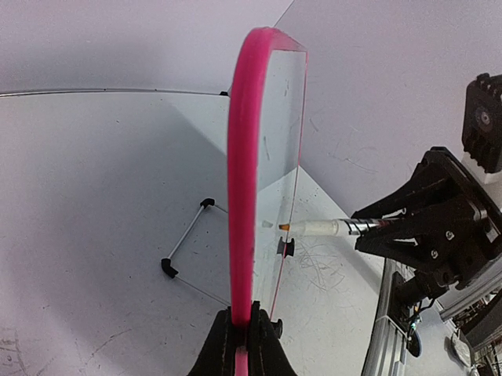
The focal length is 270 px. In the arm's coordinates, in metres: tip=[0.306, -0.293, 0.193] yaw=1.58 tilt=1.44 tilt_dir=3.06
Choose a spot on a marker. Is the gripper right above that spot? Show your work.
Marker: pixel (321, 228)
Going straight down, the gripper lands: below the image
Offset right in the image ≈ 0.039 m
Offset up in the image ≈ 0.055 m
Image right, in the arm's axes = (cos(yaw), sin(yaw)) = (cos(1.58), sin(1.58)) = (-0.009, 1.000)
Image up, in the arm's axes = (-sin(yaw), cos(yaw)) = (-1.000, -0.009)
Move = offset right · image right + offset up · image up = 0.039 · (-0.009, 1.000) + 0.055 · (-1.000, -0.009) = (-0.055, 0.039) m
Target = tip + move = (0.306, -0.293) + (-0.055, 0.039) = (0.251, -0.254) m
Distance to move = √((-0.055)² + 0.039²) = 0.067 m
Lined up (within 0.02 m)? 0.067 ≥ 0.02, so no
